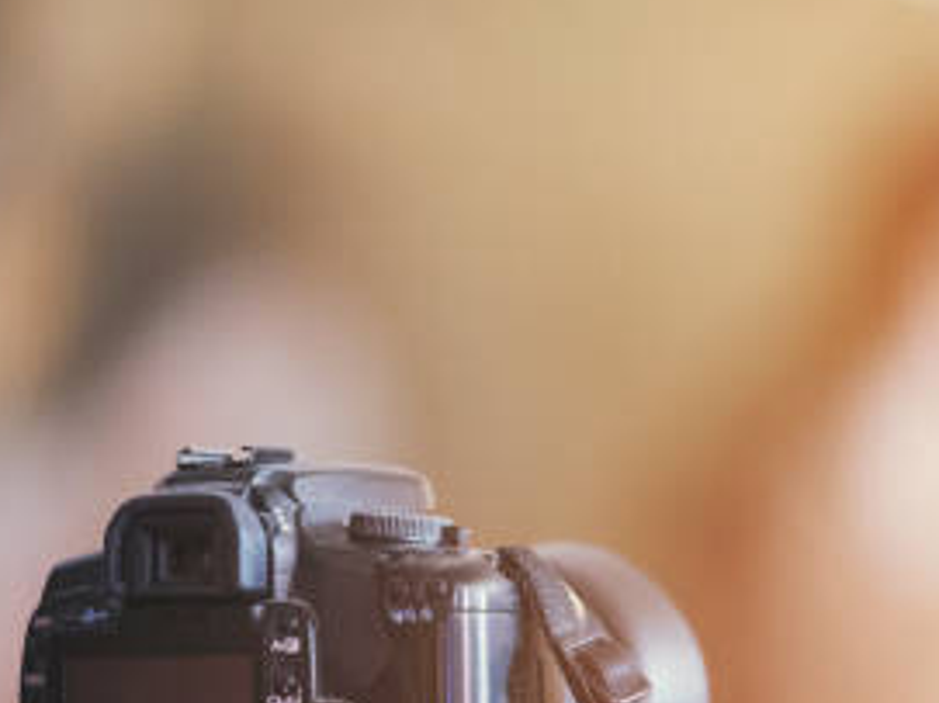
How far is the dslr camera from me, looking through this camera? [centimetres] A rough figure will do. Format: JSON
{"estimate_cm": 76}
